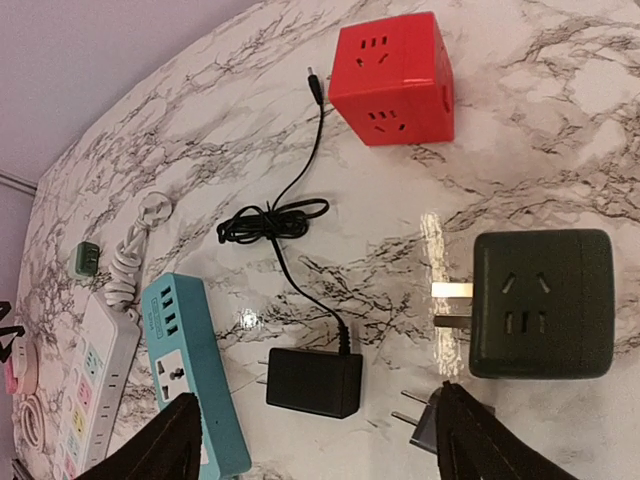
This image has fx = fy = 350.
Identify the one nearer the gripper fingertips: the red socket cube or the black charger plug seen at (313, 382).
A: the black charger plug
B: the red socket cube
A
Estimate how far the small grey plug seen at (422, 420) sits to the left or right of the gripper tips.
A: left: 2.0 in
B: right: 2.0 in
B
Relative to my gripper, is the black cube adapter on the left or the right?
A: left
B: right
B
The black cube adapter — depth?
A: 1.3 in
B: 4.0 in
C: 1.9 in
D: 2.7 in
B
